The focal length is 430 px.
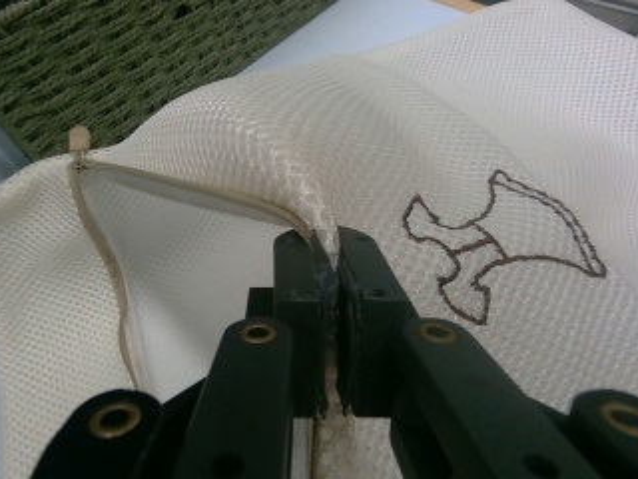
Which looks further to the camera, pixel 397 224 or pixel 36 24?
pixel 36 24

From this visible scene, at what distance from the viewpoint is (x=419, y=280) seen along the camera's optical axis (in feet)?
0.582

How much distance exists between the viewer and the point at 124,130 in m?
0.307

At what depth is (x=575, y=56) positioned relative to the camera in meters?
0.322

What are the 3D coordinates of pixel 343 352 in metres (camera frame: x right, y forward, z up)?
(0.005, 0.090, -0.023)

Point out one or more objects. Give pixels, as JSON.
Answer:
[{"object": "brown stitched emblem", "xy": [501, 244]}]

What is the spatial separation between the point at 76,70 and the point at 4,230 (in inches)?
4.41

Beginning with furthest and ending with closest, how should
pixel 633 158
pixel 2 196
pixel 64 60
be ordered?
pixel 633 158 → pixel 64 60 → pixel 2 196

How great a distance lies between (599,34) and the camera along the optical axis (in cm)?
32.4

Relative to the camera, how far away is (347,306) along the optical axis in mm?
88

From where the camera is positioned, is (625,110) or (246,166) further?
(625,110)

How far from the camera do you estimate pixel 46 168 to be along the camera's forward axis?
0.686ft

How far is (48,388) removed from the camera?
0.215 metres

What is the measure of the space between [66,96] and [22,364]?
0.538 feet

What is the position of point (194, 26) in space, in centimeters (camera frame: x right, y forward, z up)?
(-9.0, 30.4, 15.3)

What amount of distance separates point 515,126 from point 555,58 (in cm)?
6.8

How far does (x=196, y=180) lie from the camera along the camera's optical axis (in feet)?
0.539

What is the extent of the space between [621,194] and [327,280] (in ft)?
0.831
